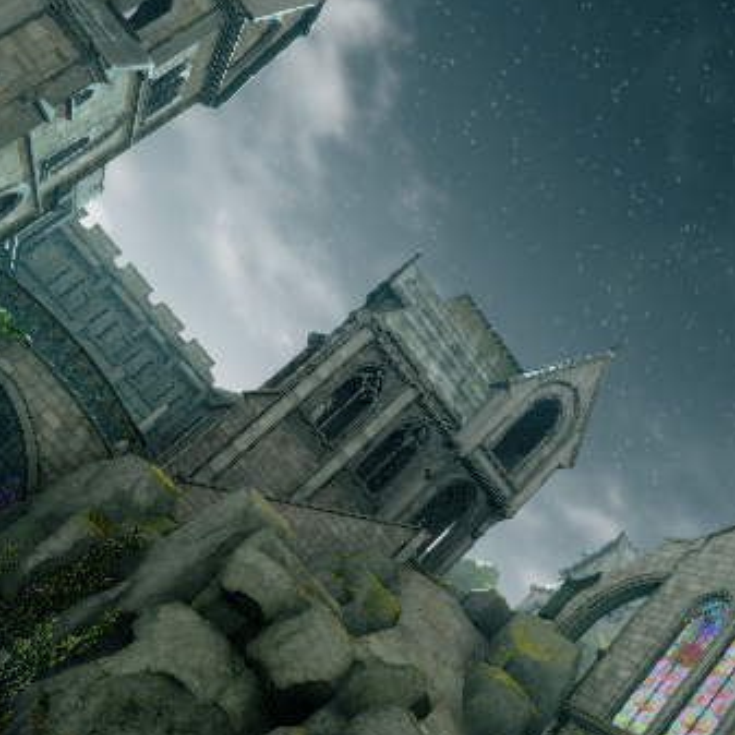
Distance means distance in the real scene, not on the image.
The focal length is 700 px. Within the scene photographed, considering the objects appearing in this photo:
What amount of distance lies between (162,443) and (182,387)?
5.45 metres

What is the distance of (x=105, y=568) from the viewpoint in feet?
62.4

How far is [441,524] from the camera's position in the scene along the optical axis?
115 ft

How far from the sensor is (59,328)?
24.2 m

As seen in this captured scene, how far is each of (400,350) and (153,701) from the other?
20356 mm

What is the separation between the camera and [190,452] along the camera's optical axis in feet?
91.4

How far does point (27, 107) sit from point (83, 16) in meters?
3.83

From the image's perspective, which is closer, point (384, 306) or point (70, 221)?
point (384, 306)

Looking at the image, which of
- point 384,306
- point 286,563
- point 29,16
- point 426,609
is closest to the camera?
point 286,563

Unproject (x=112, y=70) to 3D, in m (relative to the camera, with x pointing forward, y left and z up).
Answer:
(22.37, 7.60, 8.57)

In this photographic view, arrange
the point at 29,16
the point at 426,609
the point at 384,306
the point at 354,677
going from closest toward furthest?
1. the point at 354,677
2. the point at 29,16
3. the point at 426,609
4. the point at 384,306

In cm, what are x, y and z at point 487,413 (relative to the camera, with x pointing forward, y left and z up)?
(3252, -561, -239)

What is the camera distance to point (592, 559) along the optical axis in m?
69.2

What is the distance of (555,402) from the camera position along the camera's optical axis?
3702 centimetres

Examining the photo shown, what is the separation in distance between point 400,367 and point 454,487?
25.4ft

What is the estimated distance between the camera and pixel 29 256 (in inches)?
1738

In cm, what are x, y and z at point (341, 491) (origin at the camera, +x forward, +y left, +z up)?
(3027, 113, -568)

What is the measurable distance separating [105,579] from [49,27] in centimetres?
1615

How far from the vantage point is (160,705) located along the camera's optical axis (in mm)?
14077

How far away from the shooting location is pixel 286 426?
2975cm

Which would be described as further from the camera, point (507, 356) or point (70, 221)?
point (70, 221)

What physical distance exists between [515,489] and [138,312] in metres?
27.2

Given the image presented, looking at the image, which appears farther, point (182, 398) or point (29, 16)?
point (182, 398)
